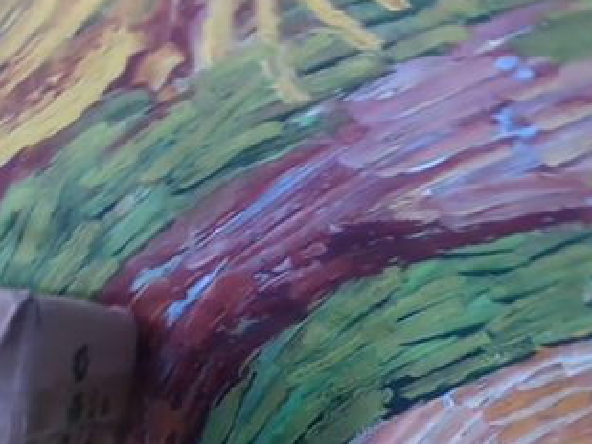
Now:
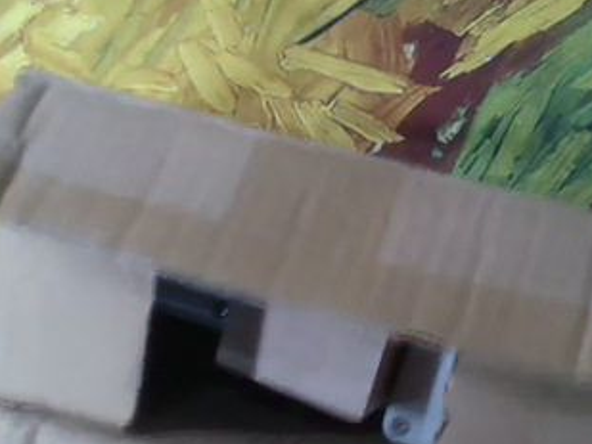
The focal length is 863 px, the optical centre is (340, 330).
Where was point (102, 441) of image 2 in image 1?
out of view
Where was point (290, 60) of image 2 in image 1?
out of view
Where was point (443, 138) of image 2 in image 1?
out of view
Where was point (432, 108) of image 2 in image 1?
out of view
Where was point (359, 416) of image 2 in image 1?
out of view
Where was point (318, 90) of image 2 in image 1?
out of view
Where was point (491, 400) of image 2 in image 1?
out of view
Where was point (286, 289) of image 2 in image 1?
out of view
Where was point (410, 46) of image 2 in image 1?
out of view
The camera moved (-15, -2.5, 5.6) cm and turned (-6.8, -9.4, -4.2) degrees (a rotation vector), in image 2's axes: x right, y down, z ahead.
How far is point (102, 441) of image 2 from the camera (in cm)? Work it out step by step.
Match in image 1: out of view, so can't triangulate
Depth: about 27.5 cm
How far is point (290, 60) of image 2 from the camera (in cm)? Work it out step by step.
Match in image 1: out of view, so can't triangulate
Depth: about 39.3 cm
